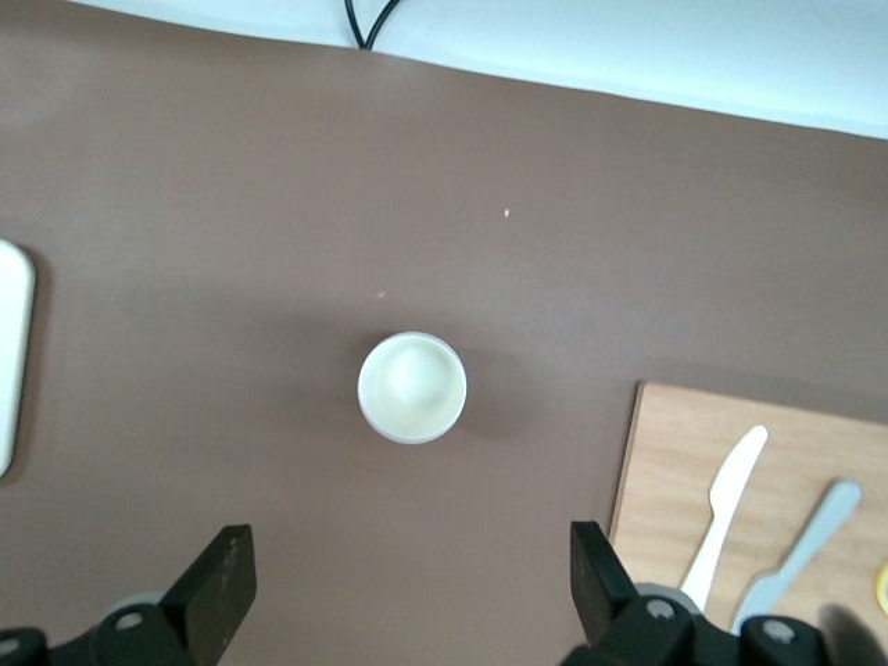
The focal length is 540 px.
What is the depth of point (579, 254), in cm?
45.3
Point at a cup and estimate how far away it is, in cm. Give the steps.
Location: (430, 398)
Endpoints: (412, 332), (412, 443)
Apparent size = 443 - 332 = 111 px
Real size ≈ 8.3 cm
Depth = focal length × real size / apparent size = 540 × 8.3 / 111 = 40.4 cm
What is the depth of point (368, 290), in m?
0.461
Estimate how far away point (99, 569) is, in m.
0.470
